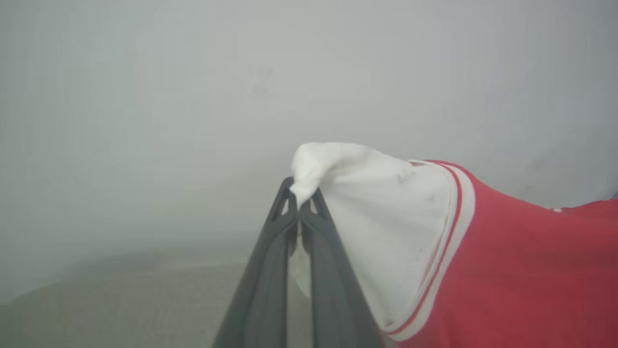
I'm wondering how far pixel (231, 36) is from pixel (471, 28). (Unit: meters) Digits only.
0.381
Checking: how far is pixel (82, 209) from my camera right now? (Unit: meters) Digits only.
0.440
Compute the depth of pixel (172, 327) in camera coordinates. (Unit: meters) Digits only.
0.293
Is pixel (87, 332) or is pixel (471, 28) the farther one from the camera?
pixel (471, 28)
